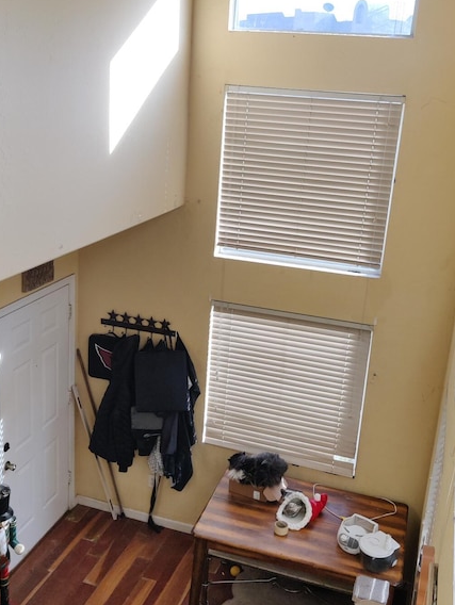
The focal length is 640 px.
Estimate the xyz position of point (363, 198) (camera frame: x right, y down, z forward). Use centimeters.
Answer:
(86, -65, 405)

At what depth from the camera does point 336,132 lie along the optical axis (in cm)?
399

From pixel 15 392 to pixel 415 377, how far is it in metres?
2.62

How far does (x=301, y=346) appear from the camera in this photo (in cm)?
442

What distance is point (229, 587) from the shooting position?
4.55 m

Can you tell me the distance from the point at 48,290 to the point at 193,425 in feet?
4.73

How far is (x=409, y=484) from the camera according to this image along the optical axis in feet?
14.3

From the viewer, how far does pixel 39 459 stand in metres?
4.65

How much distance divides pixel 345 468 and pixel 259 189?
6.63 ft

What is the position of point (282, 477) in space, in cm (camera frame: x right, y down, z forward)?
(38, 121, 445)

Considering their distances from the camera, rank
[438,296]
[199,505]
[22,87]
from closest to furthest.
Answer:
[22,87], [438,296], [199,505]

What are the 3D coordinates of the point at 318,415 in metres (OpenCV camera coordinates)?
(0.63, 0.79, 4.50)

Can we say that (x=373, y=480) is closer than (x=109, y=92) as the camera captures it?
No

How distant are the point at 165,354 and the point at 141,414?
50 cm

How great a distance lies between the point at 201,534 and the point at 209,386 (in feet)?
3.61

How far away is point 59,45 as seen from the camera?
267cm

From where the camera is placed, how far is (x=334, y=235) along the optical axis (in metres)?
4.17

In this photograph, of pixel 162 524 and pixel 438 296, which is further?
pixel 162 524

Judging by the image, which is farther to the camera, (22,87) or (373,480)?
(373,480)

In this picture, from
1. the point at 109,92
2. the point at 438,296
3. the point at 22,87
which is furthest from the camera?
the point at 438,296

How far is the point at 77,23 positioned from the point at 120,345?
2.50 m

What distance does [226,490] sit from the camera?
448 centimetres

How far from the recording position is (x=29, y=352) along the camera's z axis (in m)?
4.32
